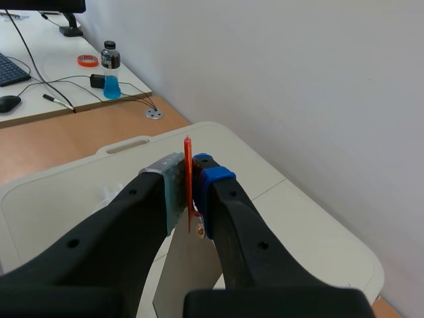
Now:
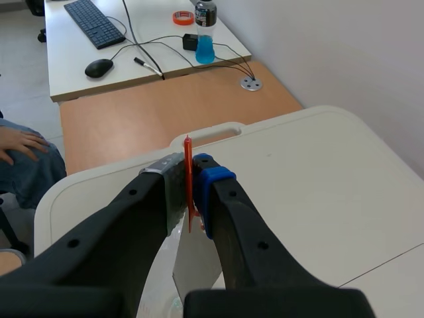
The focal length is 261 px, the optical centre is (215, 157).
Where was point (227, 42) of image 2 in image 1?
[131, 81]
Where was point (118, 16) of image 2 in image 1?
[20, 57]
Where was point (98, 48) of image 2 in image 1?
[1, 85]
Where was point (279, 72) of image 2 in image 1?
[175, 104]
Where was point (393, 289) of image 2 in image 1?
hidden
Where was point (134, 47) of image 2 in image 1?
[42, 85]
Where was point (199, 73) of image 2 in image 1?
[107, 106]
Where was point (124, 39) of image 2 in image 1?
[30, 78]
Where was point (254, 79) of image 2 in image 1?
[156, 110]
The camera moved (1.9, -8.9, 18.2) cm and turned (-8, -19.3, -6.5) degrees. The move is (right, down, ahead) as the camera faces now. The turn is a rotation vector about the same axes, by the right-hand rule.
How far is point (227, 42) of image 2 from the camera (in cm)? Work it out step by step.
Same point in image 1: (131, 81)
Lens distortion: small
Without the rotation = (131, 81) rotated by (8, 19.3, 6.5) degrees = (231, 39)
Parallax in x = 231 - 227 = 4 px, too small to triangulate
Estimated depth: about 100.5 cm
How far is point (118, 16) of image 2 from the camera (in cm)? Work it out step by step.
Same point in image 1: (20, 57)
Lens distortion: too large to triangulate
Estimated depth: about 109.3 cm
